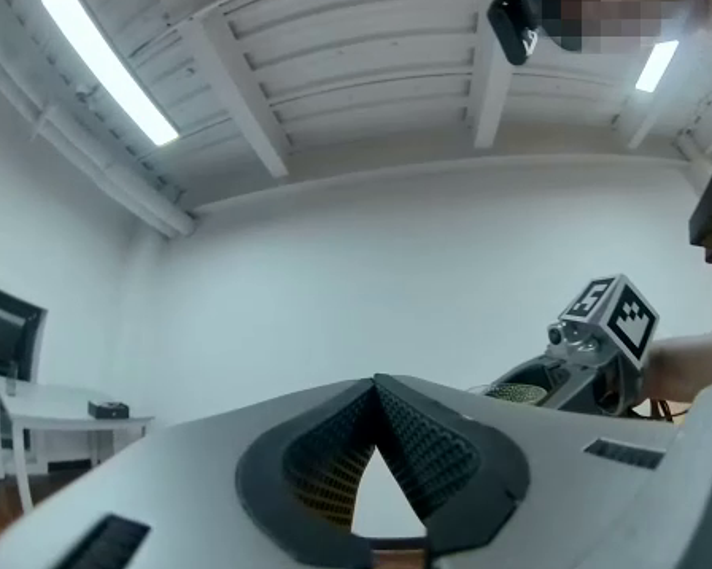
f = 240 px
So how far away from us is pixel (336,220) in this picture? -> Looks like 177.7 cm.
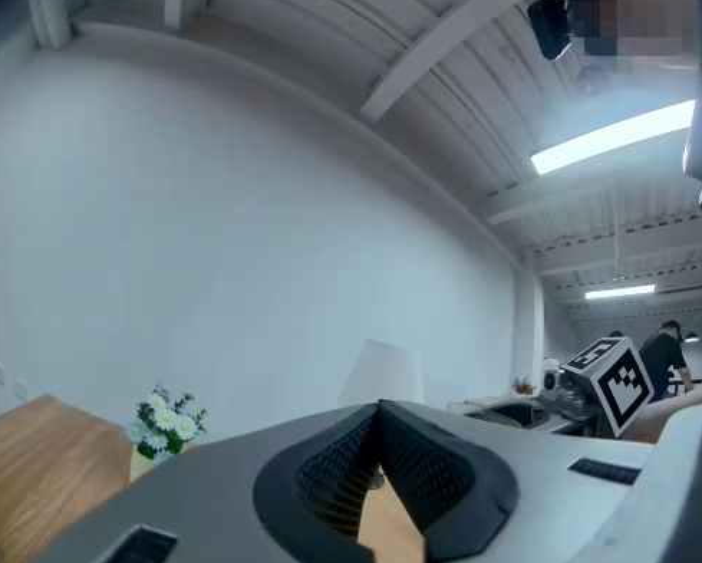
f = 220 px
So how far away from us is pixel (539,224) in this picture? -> Looks like 202.4 cm.
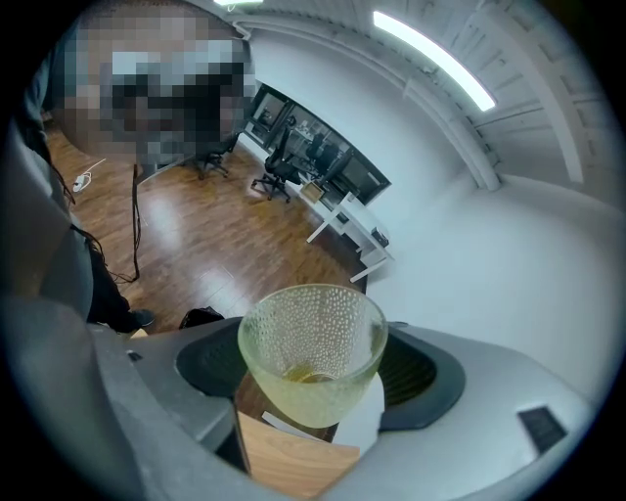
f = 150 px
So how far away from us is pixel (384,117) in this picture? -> Looks like 172.1 cm.
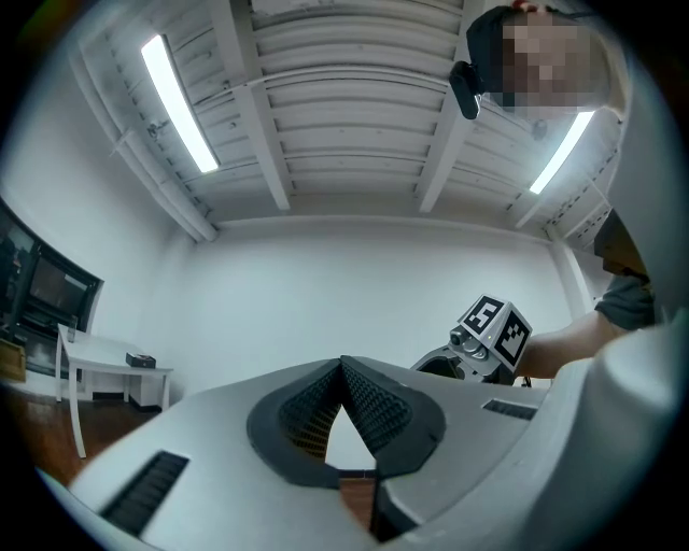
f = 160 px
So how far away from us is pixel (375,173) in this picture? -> Looks like 155.6 cm.
